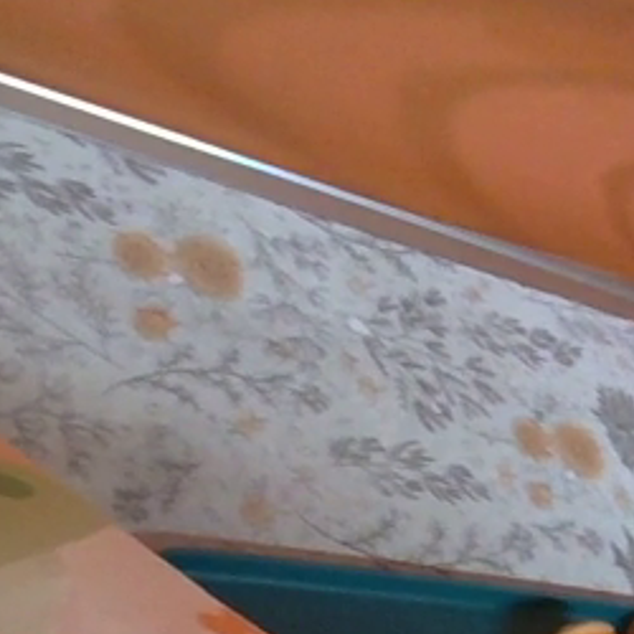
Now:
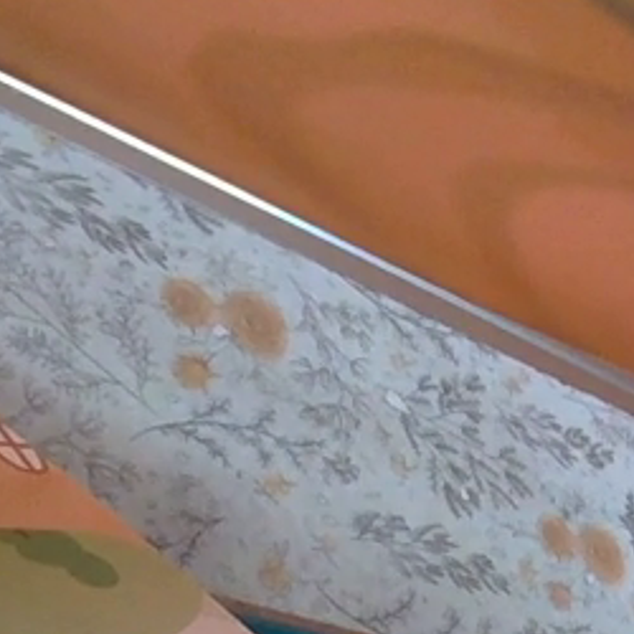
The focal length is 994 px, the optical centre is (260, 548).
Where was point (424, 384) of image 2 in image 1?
[384, 305]
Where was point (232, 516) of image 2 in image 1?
[208, 459]
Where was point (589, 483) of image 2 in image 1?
[559, 381]
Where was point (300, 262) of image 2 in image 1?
[247, 199]
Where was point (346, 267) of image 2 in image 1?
[293, 198]
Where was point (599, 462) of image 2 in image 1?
[568, 360]
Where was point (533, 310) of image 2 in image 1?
[487, 217]
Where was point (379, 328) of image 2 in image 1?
[333, 255]
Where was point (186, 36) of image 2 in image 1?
out of view
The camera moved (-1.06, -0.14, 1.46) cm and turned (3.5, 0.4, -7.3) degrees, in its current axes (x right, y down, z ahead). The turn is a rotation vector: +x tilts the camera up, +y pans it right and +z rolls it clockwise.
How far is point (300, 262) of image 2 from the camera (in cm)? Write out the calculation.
In image 1: (247, 199)
Lens distortion: small
Without the rotation = (247, 199) rotated by (-3.5, -0.4, 7.3) degrees = (280, 266)
Shift in x = 280 - 300 = -20 px
Pixels from centre = 280 - 260 = 20 px
Depth = (focal length * move right - pixels from centre * move ahead) / shift = (994 * (-1.06) - 20 * 1.46) / (-20) = (-1053.64 - 29.2) / (-20) = -1082.84 / (-20) = 54.1 cm
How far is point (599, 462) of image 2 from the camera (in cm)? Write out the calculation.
In image 1: (568, 360)
Lens distortion: small
Without the rotation = (568, 360) rotated by (-3.5, -0.4, 7.3) degrees = (575, 462)
Shift in x = 575 - 599 = -24 px
Pixels from centre = 575 - 260 = 315 px
Depth = (focal length * move right - pixels from centre * move ahead) / shift = (994 * (-1.06) - 315 * 1.46) / (-24) = (-1053.64 - 459.9) / (-24) = -1513.54 / (-24) = 63.1 cm
